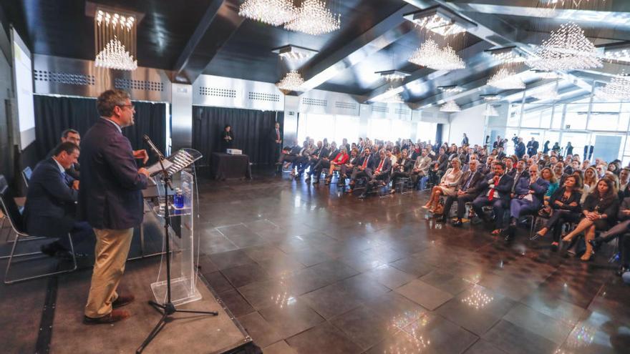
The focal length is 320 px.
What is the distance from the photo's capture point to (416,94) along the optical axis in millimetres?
13773

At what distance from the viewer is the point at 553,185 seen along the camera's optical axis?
4.93m

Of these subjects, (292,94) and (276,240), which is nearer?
(276,240)

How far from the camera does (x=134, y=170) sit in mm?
2055

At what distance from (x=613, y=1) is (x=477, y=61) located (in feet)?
18.5

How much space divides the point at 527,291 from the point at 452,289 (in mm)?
804

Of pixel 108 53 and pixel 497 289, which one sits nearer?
pixel 497 289

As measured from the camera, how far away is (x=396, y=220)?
5.43 m

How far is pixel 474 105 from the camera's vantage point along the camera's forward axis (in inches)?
647

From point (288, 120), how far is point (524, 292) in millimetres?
9034

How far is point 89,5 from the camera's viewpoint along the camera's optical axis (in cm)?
478

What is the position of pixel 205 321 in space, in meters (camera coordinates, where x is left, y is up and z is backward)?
(0.81, -1.08, -2.35)

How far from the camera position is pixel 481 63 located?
33.2ft

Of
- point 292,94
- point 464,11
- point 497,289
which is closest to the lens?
point 497,289

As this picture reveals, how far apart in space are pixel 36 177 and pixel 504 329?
4.14 meters

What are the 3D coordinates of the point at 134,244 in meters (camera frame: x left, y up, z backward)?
(2.08, -0.78, -3.64)

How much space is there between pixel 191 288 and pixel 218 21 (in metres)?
4.54

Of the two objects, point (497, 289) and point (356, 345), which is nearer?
point (356, 345)

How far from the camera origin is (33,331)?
6.95ft

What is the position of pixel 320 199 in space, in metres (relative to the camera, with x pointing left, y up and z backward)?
(-0.11, -0.47, -6.67)

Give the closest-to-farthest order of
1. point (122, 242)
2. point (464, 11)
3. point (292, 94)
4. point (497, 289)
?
point (122, 242) < point (497, 289) < point (464, 11) < point (292, 94)

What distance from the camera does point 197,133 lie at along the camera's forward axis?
380 inches

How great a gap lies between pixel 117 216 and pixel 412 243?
3.60m
